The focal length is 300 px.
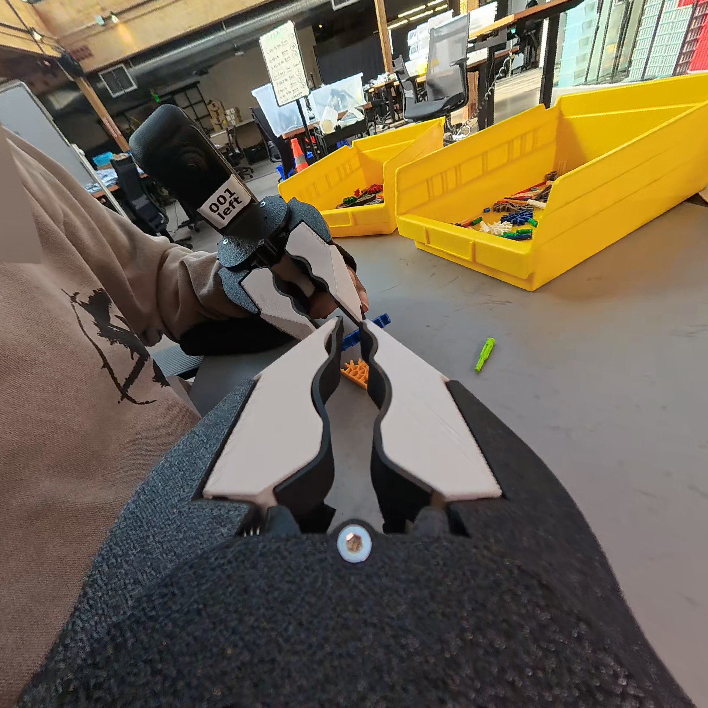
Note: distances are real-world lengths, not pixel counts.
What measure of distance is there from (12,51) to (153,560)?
803.4cm

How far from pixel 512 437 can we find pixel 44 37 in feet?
28.11

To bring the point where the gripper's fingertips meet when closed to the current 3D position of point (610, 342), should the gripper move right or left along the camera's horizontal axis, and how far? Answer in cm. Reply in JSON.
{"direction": "right", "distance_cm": 19.3}

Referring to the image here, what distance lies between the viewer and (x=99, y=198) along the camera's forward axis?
2.71 metres

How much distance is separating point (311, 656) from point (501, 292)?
0.32m

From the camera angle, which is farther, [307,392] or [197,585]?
[307,392]

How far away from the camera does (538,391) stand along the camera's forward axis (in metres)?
0.21

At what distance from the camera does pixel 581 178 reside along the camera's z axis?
0.22 metres

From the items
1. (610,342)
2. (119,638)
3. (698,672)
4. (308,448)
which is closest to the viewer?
(119,638)

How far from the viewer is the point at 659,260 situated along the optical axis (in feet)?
0.90

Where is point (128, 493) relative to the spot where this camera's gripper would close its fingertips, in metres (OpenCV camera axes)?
(-0.148, 0.106, 0.043)

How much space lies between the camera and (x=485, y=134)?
1.289 feet

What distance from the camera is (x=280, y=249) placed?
23.9cm

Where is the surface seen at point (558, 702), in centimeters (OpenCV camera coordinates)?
(2.5, 4.3, 3.7)

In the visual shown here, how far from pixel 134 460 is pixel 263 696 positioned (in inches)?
8.99

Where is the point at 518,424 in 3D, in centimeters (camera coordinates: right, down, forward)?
(10.9, 4.7, 19.7)

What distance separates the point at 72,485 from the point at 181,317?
0.793 feet

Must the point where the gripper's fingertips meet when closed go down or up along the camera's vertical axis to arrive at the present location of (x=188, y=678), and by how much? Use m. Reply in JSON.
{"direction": "down", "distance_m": 0.056}

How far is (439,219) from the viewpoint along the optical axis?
1.385 feet

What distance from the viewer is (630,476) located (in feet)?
0.52

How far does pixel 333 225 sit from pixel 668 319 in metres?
0.45

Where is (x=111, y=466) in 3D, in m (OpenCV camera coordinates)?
(-0.162, 0.075, 0.198)

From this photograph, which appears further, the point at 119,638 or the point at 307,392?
the point at 307,392

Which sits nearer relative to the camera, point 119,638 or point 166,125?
point 119,638

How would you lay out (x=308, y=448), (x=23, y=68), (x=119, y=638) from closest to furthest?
(x=119, y=638) < (x=308, y=448) < (x=23, y=68)

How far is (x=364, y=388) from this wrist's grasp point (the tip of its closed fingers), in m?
0.11

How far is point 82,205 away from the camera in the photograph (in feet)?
1.00
